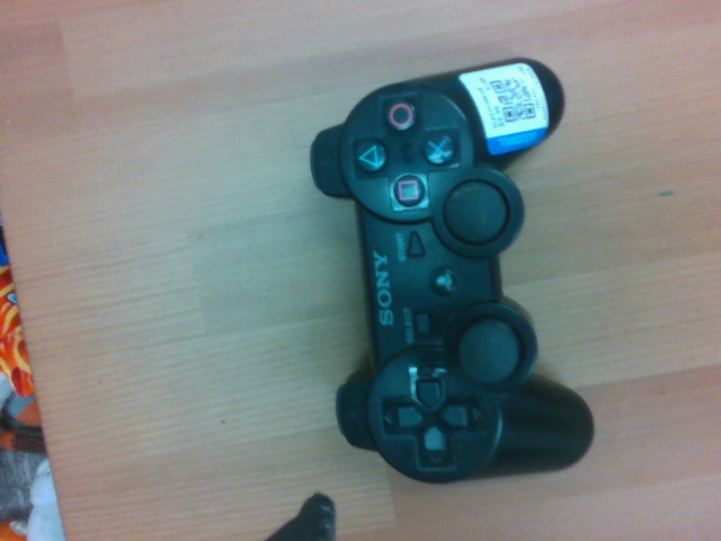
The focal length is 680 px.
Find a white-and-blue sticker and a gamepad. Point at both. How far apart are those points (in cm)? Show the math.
White-and-blue sticker: pixel (513, 107), depth ≈ 23.7 cm
Gamepad: pixel (445, 283), depth ≈ 23.2 cm
Difference in the image plane ≈ 6.5 cm
Depth difference = 23.7 − 23.2 = 0.5 cm
Straight-line distance = √(difference in the image plane² + depth difference²) = √(6.5² + 0.5²) = 6.5 cm
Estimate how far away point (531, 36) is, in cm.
26.9
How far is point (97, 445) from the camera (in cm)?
27.4
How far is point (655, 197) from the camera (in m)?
0.272
